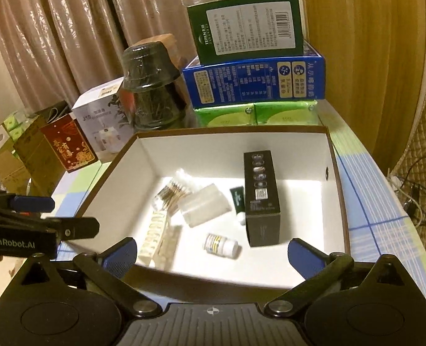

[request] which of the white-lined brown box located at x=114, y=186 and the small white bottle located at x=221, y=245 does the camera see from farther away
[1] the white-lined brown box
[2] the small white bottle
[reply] 1
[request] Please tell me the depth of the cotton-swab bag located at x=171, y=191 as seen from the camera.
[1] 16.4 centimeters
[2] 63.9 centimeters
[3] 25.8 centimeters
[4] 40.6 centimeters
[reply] 4
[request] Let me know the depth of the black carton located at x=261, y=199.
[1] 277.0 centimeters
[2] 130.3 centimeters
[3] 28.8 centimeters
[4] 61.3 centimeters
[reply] 3
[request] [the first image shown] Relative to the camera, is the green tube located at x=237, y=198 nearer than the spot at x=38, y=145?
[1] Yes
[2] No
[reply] 1
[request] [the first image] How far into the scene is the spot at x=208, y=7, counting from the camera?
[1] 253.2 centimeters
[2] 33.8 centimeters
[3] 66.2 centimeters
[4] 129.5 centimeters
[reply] 2
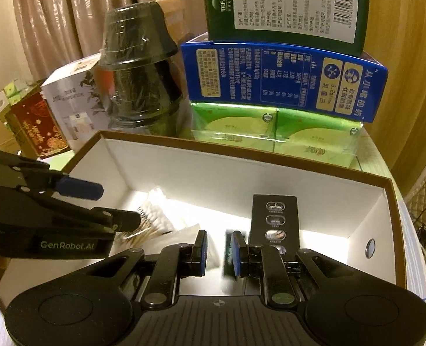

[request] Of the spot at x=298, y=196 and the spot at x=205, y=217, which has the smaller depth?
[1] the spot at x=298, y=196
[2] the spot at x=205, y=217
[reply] 1
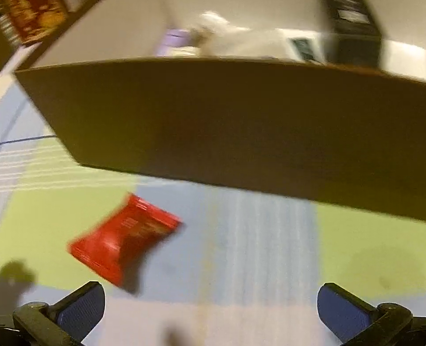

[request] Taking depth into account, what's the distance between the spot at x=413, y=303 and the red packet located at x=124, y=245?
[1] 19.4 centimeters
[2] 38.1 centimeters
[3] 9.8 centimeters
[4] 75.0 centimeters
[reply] 1
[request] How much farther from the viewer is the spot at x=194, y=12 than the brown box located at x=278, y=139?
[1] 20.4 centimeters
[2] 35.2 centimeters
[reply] 1
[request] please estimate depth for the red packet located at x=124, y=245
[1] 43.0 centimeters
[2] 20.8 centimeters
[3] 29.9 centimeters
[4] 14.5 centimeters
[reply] 2
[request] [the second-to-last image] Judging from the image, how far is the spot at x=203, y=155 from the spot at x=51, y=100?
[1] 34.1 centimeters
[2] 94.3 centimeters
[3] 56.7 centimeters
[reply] 1
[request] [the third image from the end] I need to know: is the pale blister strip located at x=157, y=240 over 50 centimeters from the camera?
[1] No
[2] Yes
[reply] 1
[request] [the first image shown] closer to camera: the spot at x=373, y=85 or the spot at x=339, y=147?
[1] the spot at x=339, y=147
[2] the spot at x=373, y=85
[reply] 1
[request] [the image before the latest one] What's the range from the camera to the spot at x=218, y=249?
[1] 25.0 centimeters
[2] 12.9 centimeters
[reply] 1
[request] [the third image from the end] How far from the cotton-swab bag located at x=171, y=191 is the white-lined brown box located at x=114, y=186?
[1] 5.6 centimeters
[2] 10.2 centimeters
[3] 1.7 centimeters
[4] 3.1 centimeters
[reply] 2
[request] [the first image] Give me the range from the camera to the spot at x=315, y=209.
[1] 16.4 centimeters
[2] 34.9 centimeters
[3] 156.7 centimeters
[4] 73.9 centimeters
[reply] 2
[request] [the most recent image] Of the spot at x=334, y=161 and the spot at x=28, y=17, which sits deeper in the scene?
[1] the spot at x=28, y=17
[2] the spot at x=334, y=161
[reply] 1
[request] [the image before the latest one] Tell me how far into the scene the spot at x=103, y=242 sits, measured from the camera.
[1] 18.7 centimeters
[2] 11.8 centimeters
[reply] 2
